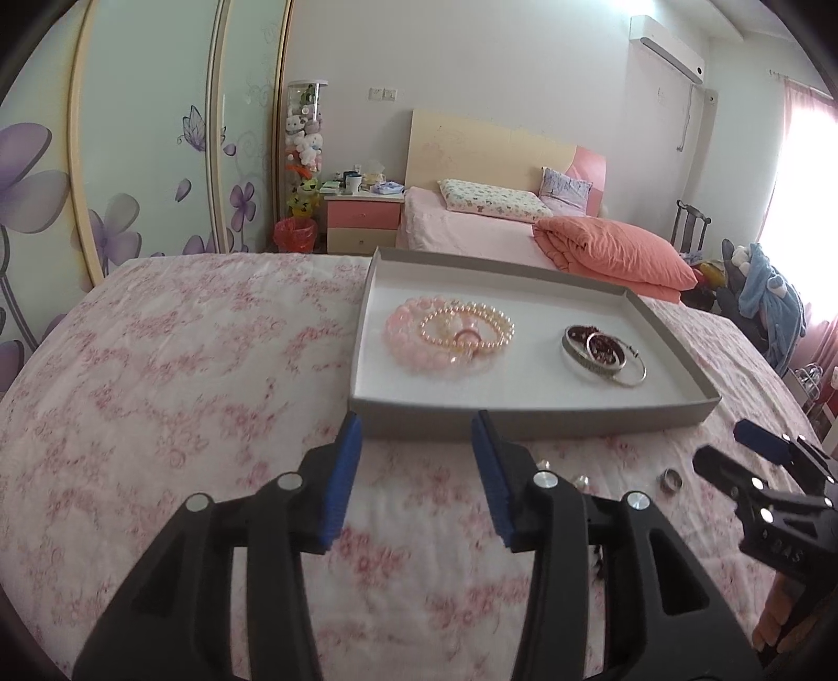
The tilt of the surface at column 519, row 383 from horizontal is 1°.
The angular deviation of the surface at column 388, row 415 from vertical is 1°.
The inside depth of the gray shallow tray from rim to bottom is 3cm.
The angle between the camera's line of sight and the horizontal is 37°.
